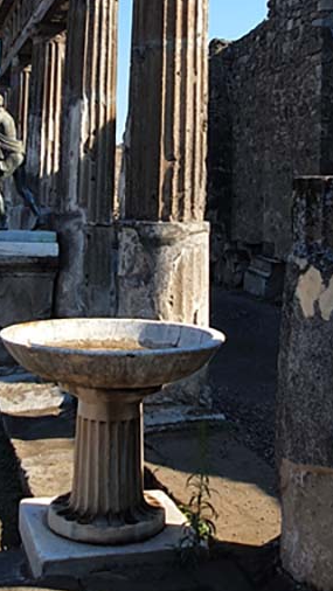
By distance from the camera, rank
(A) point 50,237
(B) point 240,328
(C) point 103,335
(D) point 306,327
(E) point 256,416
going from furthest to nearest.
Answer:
1. (B) point 240,328
2. (A) point 50,237
3. (E) point 256,416
4. (C) point 103,335
5. (D) point 306,327

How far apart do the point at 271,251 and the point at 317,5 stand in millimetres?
4009

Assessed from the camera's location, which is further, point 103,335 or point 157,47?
point 157,47

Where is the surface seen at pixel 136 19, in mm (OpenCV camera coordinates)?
(-211, -1909, 5511)

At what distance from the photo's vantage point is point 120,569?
348 centimetres

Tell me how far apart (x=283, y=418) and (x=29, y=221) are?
22.9 ft

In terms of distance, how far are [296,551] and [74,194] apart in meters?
4.84

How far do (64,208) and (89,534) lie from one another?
4.62m

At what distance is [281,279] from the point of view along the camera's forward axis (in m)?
13.1

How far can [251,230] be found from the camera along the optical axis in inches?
565

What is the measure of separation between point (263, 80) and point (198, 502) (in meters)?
10.9

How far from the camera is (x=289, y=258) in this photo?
3310 millimetres

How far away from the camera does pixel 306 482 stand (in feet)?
10.3

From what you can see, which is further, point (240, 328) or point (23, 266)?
point (240, 328)

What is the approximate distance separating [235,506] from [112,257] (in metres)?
3.10

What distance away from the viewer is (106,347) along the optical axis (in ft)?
13.5

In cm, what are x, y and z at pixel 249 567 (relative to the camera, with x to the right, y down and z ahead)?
(33, 106, 344)

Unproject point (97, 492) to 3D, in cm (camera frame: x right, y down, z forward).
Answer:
(-30, 83, 368)

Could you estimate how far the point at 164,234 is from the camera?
544 centimetres

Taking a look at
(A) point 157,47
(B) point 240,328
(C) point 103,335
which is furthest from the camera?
(B) point 240,328

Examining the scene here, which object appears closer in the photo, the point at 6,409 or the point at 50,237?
the point at 6,409

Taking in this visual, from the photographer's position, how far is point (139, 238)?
18.0ft

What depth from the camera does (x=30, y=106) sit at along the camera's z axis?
10386mm
